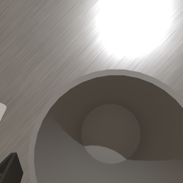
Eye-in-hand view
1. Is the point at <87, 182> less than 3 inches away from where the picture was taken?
No
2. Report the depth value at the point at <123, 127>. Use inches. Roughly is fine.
Estimated at 7 inches.
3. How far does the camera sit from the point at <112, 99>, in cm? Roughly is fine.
Around 16 centimetres.
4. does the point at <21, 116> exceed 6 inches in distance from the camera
Yes
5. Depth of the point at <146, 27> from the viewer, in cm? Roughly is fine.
19 centimetres from the camera.
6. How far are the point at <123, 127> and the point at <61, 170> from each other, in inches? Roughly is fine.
Estimated: 3 inches.
